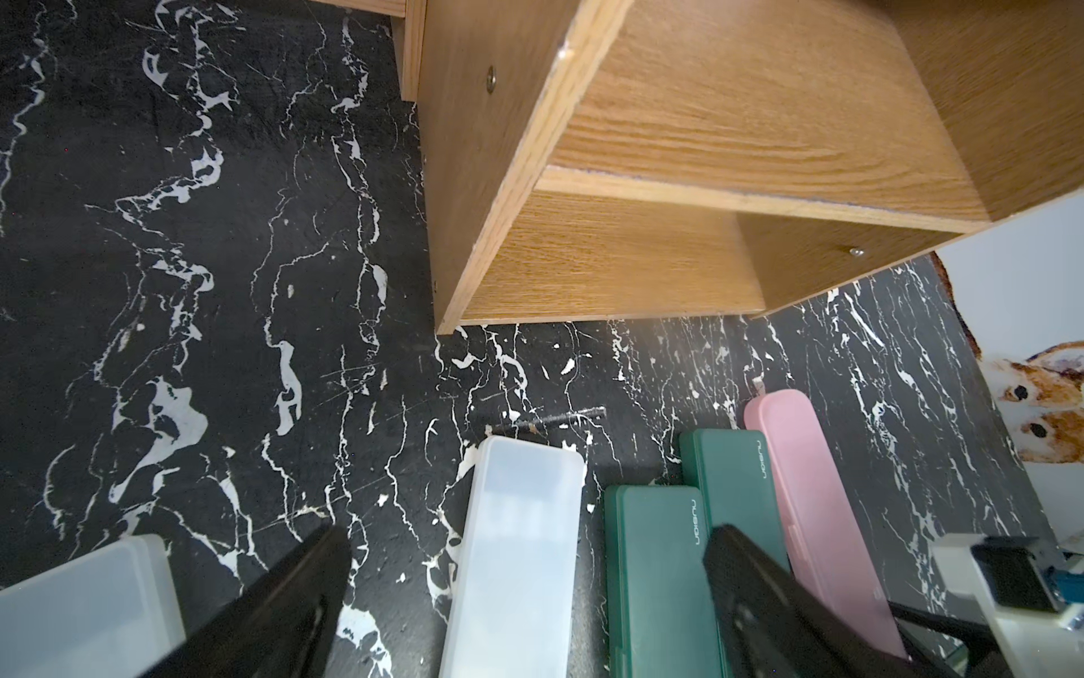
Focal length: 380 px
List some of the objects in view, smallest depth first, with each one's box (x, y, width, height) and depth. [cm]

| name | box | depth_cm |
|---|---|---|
| wooden shelf | [535, 165, 454, 68] | 12.3 |
| wooden shelf | [549, 0, 440, 232] | 19.6 |
| green case | [604, 486, 120, 192] | 24.2 |
| green case | [679, 429, 111, 143] | 29.4 |
| wooden shelf | [463, 191, 303, 133] | 30.0 |
| pink case | [745, 390, 162, 268] | 30.4 |

